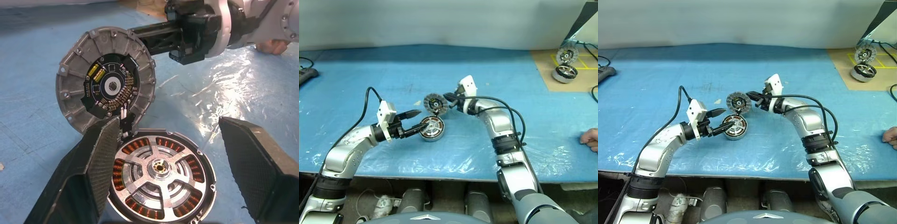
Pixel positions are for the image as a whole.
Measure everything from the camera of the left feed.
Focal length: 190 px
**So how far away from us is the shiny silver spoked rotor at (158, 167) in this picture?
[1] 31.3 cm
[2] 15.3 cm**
2

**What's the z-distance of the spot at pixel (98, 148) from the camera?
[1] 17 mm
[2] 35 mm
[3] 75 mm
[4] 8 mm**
3

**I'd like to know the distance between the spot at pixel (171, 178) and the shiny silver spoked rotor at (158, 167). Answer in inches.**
0.6 in.

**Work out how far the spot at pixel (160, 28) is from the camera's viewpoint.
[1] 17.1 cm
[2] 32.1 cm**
1

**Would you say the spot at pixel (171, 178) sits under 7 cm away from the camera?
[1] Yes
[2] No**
2

